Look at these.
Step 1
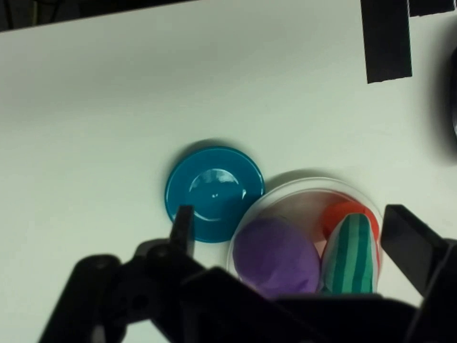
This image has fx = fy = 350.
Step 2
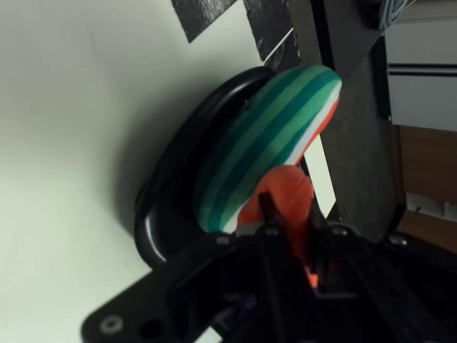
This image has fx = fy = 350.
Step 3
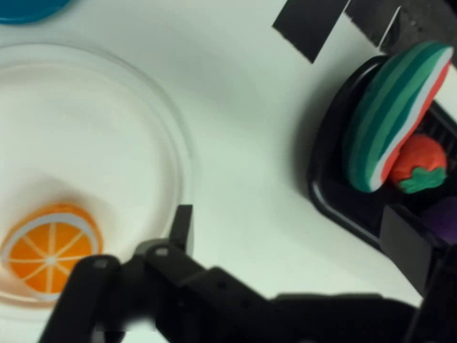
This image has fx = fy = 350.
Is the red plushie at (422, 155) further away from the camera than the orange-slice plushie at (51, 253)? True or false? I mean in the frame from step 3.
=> True.
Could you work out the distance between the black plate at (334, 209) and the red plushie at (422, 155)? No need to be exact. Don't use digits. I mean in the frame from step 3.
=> Ten centimetres.
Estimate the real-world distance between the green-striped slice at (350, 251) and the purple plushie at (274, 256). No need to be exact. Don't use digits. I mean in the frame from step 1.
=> Six centimetres.
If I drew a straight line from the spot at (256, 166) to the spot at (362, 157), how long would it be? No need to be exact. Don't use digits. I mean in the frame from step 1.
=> Twelve centimetres.
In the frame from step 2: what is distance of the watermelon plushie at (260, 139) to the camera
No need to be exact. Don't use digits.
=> Nineteen centimetres.
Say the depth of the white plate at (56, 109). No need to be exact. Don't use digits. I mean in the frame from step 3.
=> Twenty-three centimetres.
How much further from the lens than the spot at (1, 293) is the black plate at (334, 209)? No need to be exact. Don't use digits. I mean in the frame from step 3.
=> Eight centimetres.
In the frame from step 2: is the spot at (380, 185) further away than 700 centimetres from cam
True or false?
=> False.
